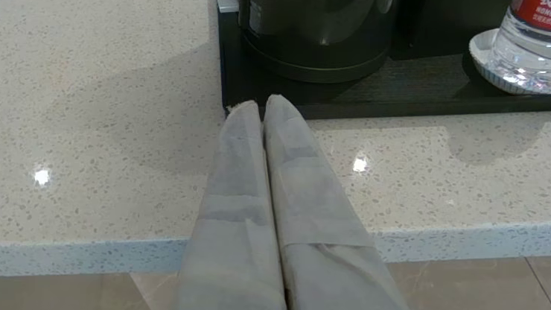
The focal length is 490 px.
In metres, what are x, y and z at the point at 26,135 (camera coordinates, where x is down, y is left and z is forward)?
(-0.016, 0.205, 0.378)

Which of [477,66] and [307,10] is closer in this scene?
[307,10]

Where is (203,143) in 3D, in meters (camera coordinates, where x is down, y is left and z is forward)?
(-0.009, 0.058, 0.384)

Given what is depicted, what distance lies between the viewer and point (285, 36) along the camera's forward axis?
38.9cm

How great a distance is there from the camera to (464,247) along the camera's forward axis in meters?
0.350

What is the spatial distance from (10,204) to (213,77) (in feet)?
0.670

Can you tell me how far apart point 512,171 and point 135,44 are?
13.83 inches

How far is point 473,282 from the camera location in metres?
1.269

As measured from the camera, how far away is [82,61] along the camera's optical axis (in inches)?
17.78

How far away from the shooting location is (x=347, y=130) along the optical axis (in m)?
0.403

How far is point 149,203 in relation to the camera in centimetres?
34.0

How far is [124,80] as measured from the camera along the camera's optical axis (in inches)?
17.06

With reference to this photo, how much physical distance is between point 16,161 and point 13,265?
87 millimetres

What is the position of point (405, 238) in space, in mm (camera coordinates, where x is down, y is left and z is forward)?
(56, -86, 341)

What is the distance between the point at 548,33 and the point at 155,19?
35.8cm

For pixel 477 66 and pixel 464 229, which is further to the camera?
pixel 477 66

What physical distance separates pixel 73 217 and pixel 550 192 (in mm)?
340

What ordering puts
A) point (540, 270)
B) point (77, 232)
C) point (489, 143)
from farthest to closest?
1. point (540, 270)
2. point (489, 143)
3. point (77, 232)

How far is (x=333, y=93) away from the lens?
0.418 meters

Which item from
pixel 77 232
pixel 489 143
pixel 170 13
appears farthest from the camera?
pixel 170 13

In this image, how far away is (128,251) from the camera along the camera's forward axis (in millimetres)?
320

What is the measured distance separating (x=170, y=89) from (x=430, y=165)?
22.5 cm

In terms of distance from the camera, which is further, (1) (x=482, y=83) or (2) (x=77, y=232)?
(1) (x=482, y=83)
